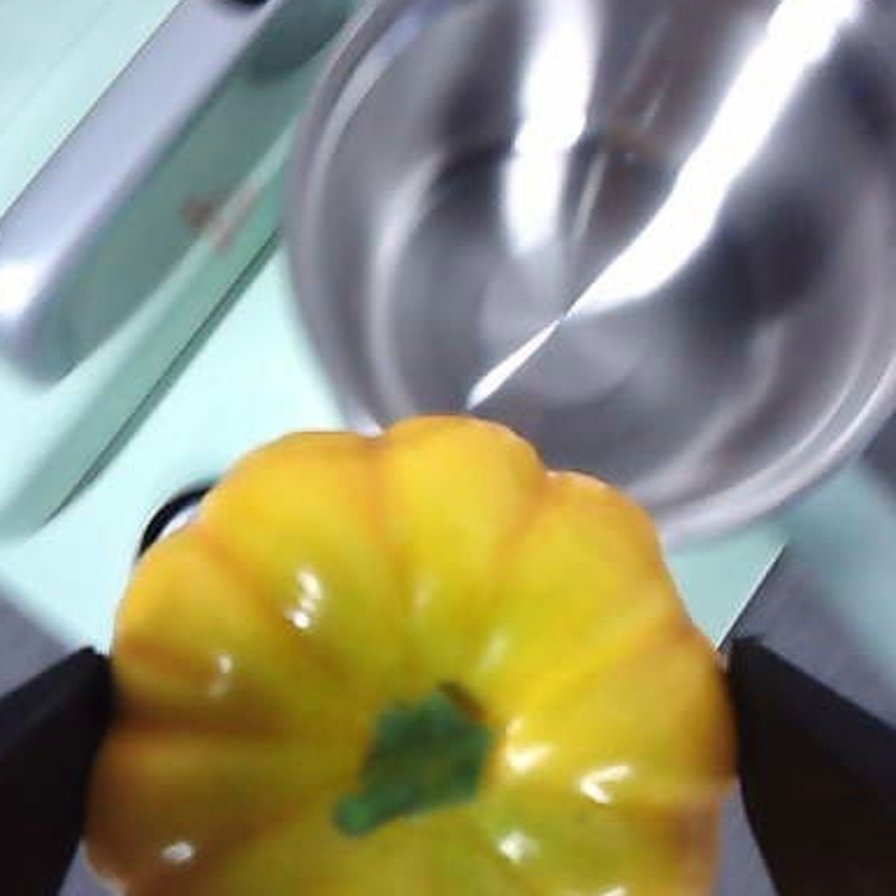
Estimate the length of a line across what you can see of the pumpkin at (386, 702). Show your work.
Physical size ≈ 6.3 cm
Opposite edges: (119, 702), (727, 702)
Apparent size = 727 - 119 = 608 px
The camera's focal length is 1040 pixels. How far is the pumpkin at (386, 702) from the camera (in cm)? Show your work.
Distance from the camera = focal length · physical size / apparent size = 1040 · 6.3 / 608 = 10.8 cm
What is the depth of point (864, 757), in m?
0.09
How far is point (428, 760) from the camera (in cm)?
10.0
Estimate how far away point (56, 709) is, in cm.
10.5
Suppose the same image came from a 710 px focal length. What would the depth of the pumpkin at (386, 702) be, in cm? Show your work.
Distance from the camera = focal length · physical size / apparent size = 710 · 6.3 / 608 = 7.4 cm
